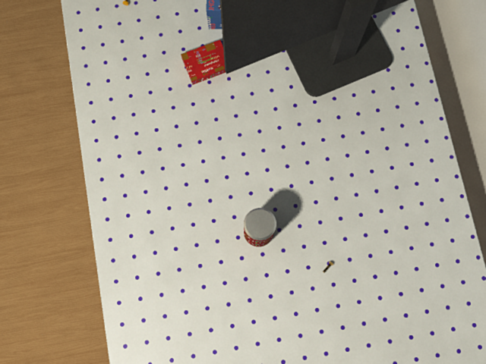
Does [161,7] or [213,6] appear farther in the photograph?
[161,7]

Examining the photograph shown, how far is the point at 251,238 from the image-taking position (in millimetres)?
1267

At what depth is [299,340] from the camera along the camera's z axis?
52.44 inches

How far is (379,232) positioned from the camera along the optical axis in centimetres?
138.2

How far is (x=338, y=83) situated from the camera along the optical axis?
1.45 meters

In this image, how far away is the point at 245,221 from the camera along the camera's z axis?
126.4 cm

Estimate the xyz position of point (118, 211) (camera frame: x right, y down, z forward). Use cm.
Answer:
(-27.6, 6.6, 139.2)

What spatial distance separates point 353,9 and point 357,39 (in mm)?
171

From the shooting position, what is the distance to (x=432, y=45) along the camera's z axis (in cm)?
168.4

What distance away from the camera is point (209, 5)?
139.6 cm

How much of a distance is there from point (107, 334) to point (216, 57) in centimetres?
66.0

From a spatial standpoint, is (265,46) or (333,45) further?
(333,45)

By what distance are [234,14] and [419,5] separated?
845 mm

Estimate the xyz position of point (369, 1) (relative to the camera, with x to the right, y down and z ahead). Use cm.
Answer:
(24.0, -34.4, 119.6)

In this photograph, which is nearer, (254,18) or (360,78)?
(254,18)

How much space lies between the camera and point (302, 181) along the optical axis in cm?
140.6

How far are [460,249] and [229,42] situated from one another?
0.67m
